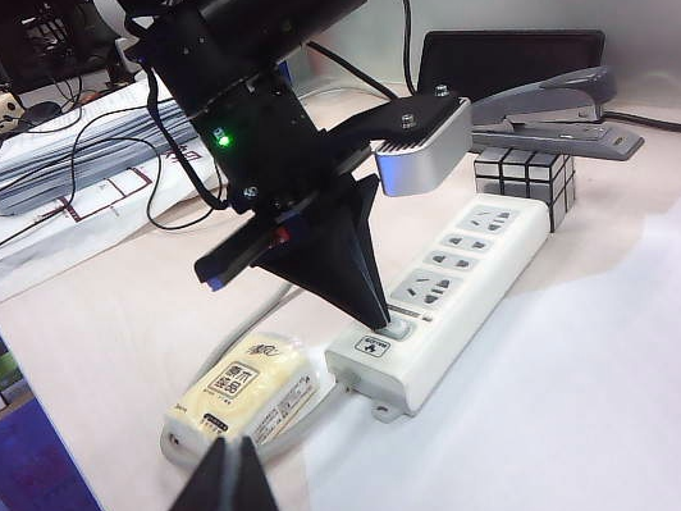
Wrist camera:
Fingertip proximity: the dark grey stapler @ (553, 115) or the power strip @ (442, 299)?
The power strip sits closer.

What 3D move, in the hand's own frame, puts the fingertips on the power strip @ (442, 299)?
In the tool frame, the offset from the fingertips to the power strip @ (442, 299) is 10.0 cm to the right, 14.7 cm down and 21.8 cm forward.

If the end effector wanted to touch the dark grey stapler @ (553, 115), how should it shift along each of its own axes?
You'd move 19.2 cm to the right, 7.5 cm down and 33.6 cm forward.

